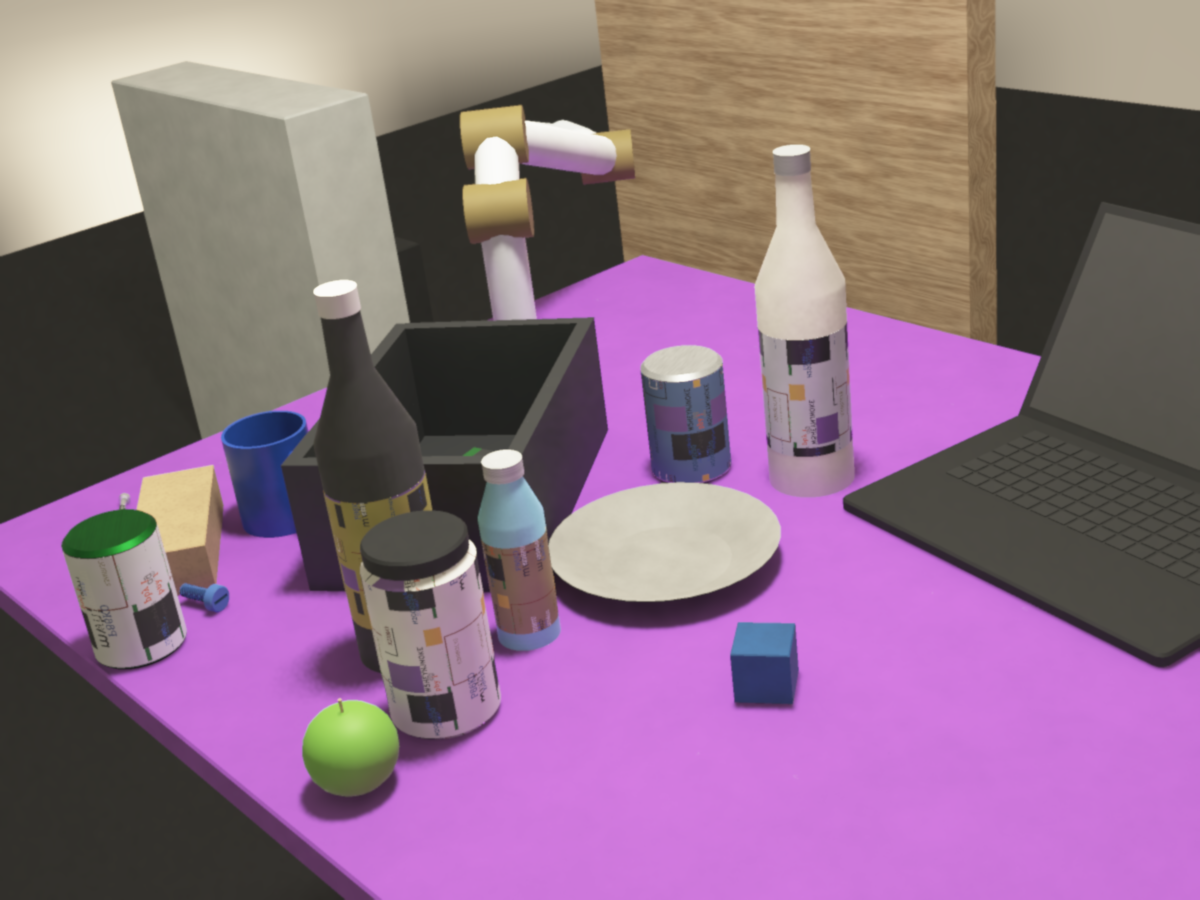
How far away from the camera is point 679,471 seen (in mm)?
1398

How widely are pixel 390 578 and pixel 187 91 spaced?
2.538 m

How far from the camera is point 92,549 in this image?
3.912 feet

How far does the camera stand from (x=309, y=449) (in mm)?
1287

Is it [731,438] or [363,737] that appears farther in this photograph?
[731,438]

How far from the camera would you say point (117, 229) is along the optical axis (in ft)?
18.830

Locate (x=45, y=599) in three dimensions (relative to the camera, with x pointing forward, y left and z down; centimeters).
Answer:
(135.7, 48.4, 13.1)

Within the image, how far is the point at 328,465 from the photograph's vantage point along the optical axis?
111.8cm

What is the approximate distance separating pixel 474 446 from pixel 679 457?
23.7 cm

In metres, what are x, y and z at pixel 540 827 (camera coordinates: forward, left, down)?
(1.010, 0.039, 0.245)

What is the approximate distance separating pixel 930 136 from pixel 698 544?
42.83 inches

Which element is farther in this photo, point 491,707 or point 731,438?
point 731,438

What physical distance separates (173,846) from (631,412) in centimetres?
137.8

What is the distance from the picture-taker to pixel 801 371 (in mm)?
1308

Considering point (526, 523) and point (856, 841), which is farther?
point (526, 523)

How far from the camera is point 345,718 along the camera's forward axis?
1041 millimetres

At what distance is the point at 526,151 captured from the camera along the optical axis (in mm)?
1624
